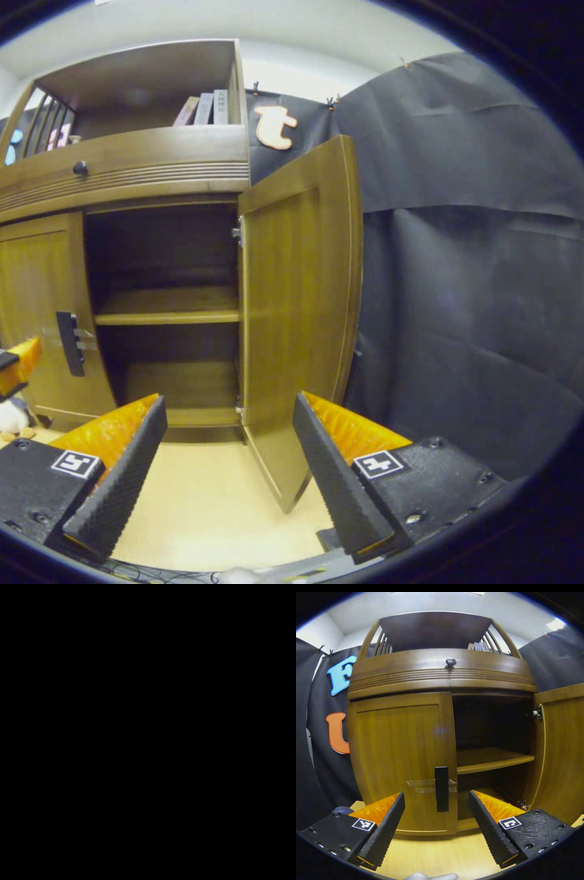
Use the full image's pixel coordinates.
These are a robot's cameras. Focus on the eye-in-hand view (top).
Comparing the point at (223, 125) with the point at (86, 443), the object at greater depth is the point at (223, 125).
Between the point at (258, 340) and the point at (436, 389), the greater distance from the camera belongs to the point at (436, 389).
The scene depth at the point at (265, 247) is 319 mm.
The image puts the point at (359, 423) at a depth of 108 mm.
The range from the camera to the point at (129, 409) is 104 mm.
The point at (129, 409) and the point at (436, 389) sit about 870 mm from each other.
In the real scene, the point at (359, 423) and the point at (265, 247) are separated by 259 mm, point to point.
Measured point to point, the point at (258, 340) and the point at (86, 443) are 319 mm apart.
